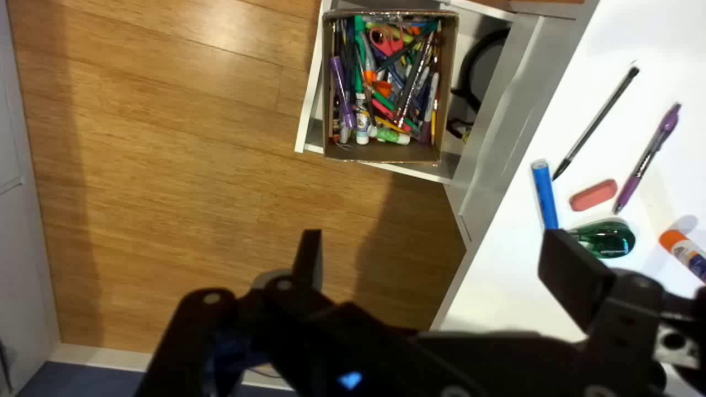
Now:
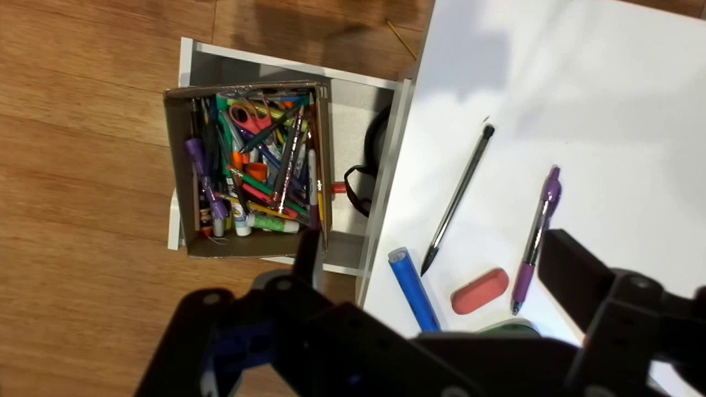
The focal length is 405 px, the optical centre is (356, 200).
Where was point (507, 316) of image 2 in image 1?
[609, 215]
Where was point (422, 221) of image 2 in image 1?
[563, 139]
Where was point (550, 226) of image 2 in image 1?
[660, 150]
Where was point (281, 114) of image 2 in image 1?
[411, 39]
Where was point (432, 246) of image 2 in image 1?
[566, 159]
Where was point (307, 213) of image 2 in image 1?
[418, 128]
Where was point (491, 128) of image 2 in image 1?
[636, 69]
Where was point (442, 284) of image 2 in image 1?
[566, 188]
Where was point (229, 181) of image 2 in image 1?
[360, 96]
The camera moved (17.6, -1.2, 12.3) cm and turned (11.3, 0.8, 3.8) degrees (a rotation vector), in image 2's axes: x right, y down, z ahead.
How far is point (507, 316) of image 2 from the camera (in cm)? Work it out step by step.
Match in image 1: (609, 215)
Lens distortion: small
Without the rotation = (609, 215) rotated by (-11.3, -0.8, -3.8) degrees = (610, 279)
Parallax in x = 610 - 507 = 103 px
Pixels from centre = 610 - 356 = 254 px
Depth = (focal length * move right - pixels from centre * move ahead) / parallax = (405 * 17.6 - 254 * 12.3) / 103 = (7128 - 3124.2) / 103 = 4003.8 / 103 = 38.9 cm
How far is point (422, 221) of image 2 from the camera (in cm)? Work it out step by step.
Match in image 1: (563, 139)
Lens distortion: small
Without the rotation = (563, 139) rotated by (-11.3, -0.8, -3.8) degrees = (551, 206)
Parallax in x = 551 - 422 = 129 px
Pixels from centre = 551 - 356 = 195 px
Depth = (focal length * move right - pixels from centre * move ahead) / parallax = (405 * 17.6 - 195 * 12.3) / 129 = (7128 - 2398.5) / 129 = 4729.5 / 129 = 36.7 cm
